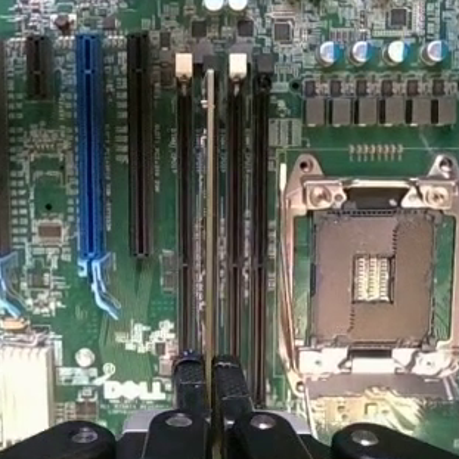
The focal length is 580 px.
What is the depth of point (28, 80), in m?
0.23
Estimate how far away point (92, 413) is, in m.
0.25
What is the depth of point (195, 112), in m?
0.24
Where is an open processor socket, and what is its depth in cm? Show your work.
Pixel: (374, 270)
Edges: (373, 374), (375, 178)
Size in the image = sqrt((375 - 373)^2 + (374 - 178)^2) = 196 px
Physical size ≈ 8.1 cm
Depth = focal length * physical size / size in the image = 580 * 8.1 / 196 = 24.0 cm
